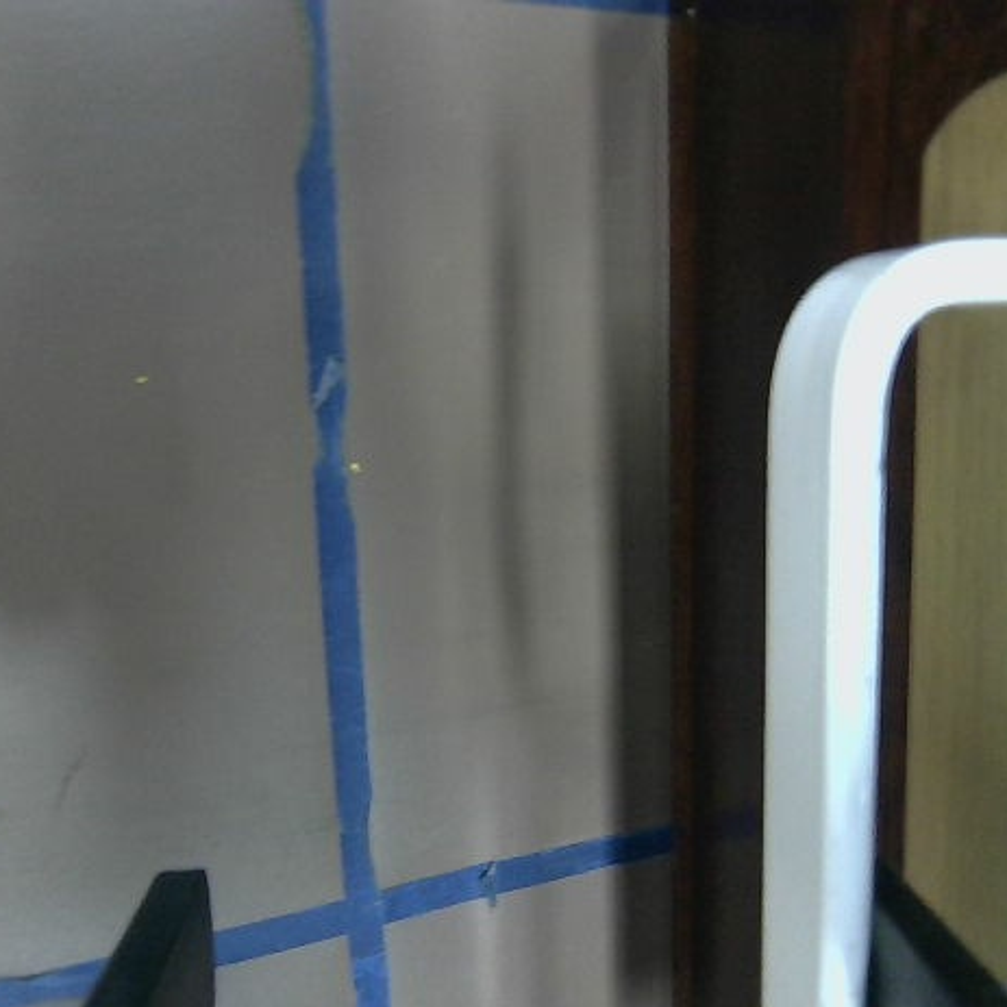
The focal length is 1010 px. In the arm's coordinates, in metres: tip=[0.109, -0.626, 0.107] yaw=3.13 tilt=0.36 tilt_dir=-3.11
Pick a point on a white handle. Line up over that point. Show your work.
White handle: pixel (844, 338)
Going straight down, the gripper lands at: (328, 706)
Gap right in the picture ≈ 0.034 m
Gap up in the picture ≈ 0.083 m
Picture right, in the arm's axes = (cos(yaw), sin(yaw)) = (cos(3.13), sin(3.13)) = (-1.000, 0.012)
Picture up, in the arm's axes = (-sin(yaw), cos(yaw)) = (-0.012, -1.000)
Move = gap right × picture right + gap up × picture up = 0.034 × (-1.000, 0.012) + 0.083 × (-0.012, -1.000) = (-0.035, -0.083) m
Goal = tip + move = (0.109, -0.626) + (-0.035, -0.083) = (0.074, -0.709) m
Distance to move = √((-0.035)² + (-0.083)²) = 0.090 m
Lined up before moving (within 0.02 m)? 0.090 ≥ 0.02, so no
